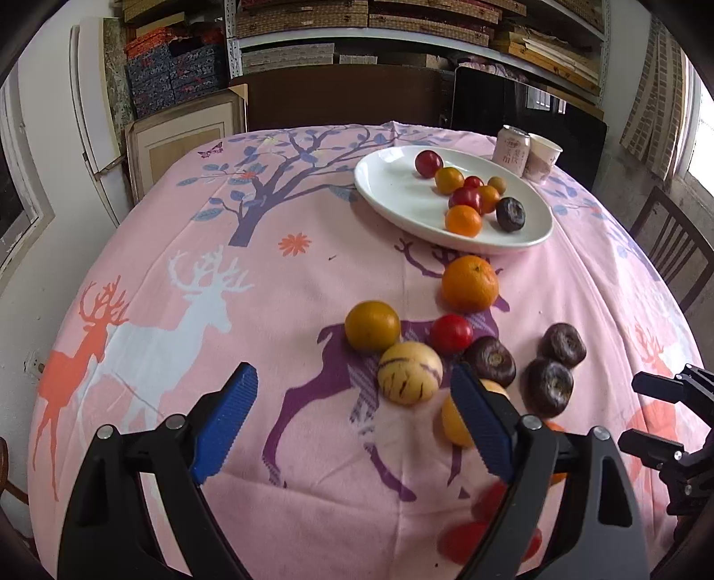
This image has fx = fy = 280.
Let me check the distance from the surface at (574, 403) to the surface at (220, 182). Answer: ~507 millimetres.
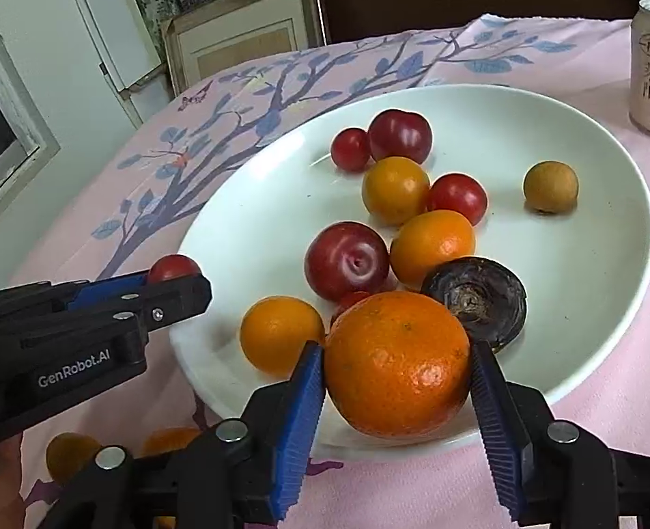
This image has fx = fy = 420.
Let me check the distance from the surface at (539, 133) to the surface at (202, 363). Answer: ~229 millimetres.
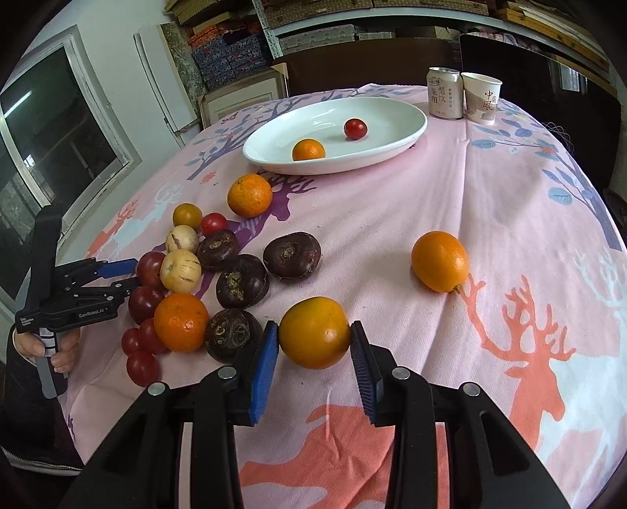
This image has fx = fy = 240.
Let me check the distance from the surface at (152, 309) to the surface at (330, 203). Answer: ~193 millimetres.
